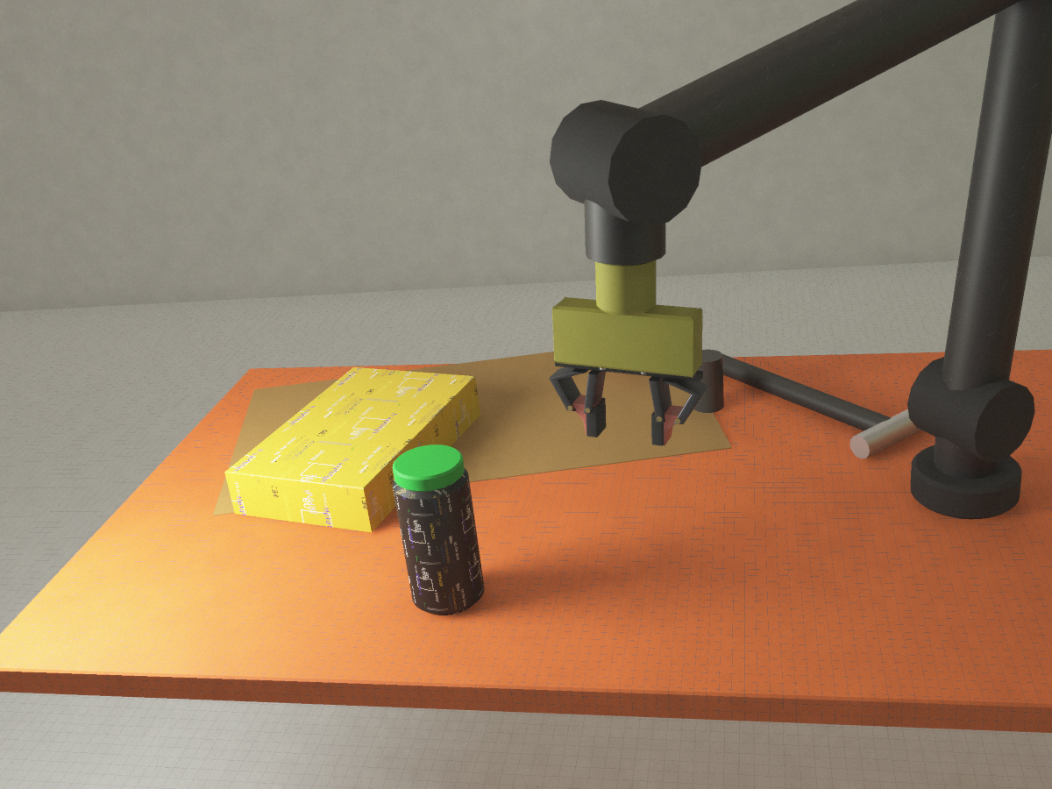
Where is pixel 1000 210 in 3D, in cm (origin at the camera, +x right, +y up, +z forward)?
(42.3, 16.4, 100.7)

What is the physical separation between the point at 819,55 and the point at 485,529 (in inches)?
22.79

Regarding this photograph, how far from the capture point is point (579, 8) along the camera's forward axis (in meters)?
3.43

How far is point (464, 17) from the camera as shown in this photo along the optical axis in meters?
3.48

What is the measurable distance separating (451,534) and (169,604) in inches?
12.34

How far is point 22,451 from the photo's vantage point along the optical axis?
9.948 ft

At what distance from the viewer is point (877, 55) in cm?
87.1

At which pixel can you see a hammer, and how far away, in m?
(828, 406), 1.313 m

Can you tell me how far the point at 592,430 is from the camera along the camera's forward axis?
3.016ft

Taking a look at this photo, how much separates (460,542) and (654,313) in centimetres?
29.7

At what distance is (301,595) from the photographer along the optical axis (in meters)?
1.10

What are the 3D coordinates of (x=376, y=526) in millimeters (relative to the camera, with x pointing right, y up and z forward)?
(-159, -140, 1204)

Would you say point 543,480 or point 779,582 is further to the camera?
point 543,480

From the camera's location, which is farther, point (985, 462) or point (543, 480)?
point (543, 480)

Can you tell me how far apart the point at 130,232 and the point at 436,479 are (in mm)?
3289

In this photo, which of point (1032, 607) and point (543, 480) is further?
point (543, 480)

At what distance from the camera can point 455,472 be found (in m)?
1.00

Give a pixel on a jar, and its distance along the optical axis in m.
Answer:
(437, 529), 1.005 m

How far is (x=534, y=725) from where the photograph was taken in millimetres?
1861
